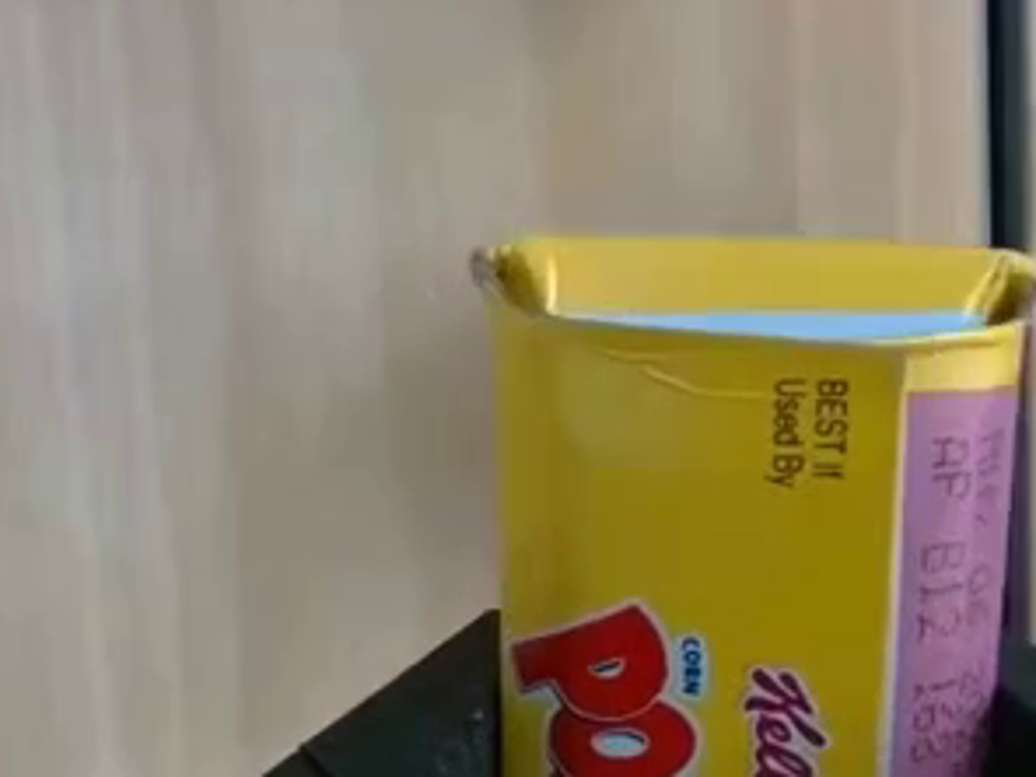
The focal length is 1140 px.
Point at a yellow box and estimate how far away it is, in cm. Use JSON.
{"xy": [757, 390], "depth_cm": 7.6}
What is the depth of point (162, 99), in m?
0.185
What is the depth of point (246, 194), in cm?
18.9
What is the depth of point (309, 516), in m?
0.200
